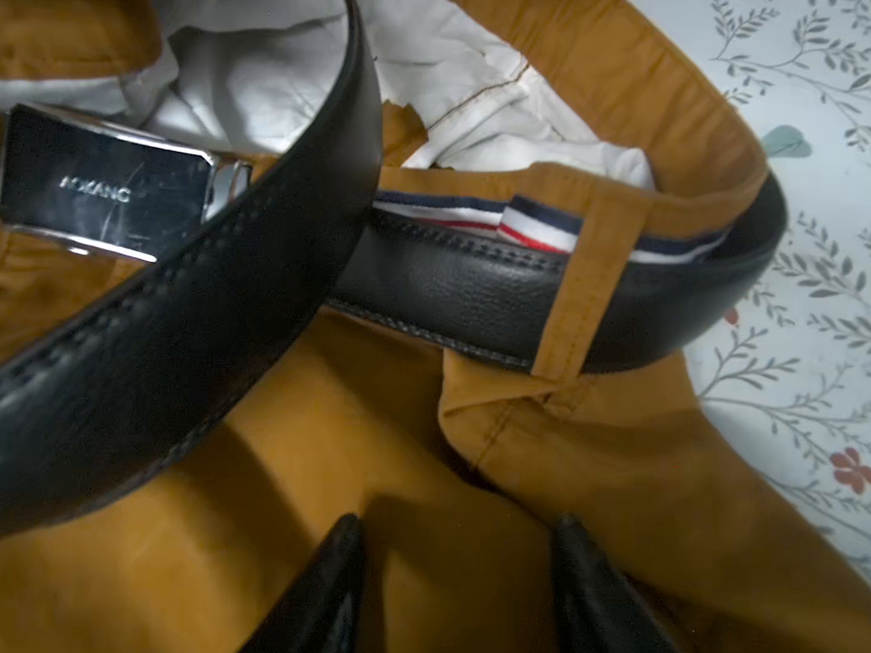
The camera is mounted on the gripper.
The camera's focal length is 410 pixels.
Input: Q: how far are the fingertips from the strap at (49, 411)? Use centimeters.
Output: 7.8 cm
